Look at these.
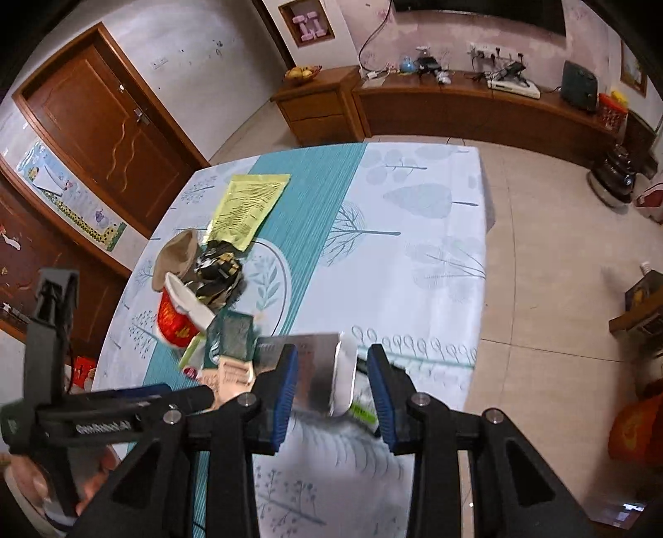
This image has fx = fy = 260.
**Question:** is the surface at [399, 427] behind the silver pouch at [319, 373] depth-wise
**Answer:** No

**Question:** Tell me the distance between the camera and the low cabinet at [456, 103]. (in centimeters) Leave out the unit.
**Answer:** 100.9

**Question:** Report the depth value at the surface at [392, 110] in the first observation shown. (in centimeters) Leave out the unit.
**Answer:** 122.0

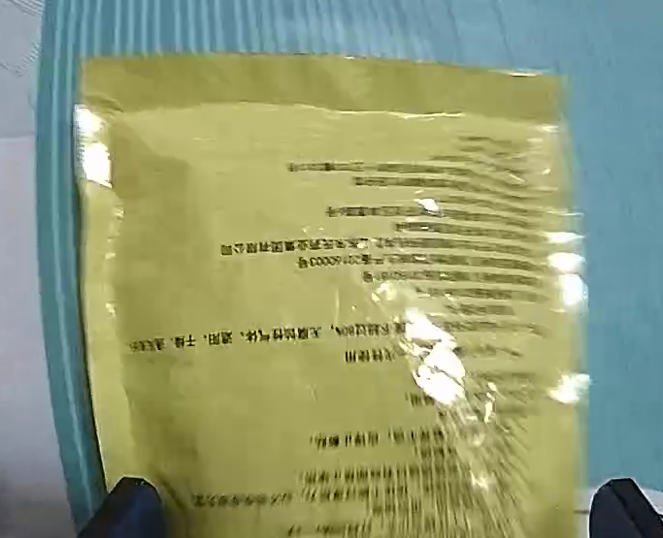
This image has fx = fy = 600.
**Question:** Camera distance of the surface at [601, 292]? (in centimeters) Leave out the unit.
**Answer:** 15.6

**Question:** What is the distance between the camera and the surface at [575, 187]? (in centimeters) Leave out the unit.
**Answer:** 16.1

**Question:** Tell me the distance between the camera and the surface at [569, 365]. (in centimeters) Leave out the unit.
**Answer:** 14.6

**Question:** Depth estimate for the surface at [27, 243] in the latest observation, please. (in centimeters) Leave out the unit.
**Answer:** 12.8

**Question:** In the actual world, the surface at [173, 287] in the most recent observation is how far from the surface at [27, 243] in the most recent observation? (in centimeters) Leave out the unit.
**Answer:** 4.0

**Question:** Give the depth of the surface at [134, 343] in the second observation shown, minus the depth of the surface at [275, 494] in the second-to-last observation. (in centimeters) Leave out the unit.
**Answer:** -5.9

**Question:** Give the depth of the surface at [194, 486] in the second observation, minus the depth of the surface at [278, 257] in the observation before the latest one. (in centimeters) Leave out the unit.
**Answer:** -19.4

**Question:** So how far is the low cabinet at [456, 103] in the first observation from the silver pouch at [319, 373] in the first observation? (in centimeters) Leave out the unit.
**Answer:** 151.8

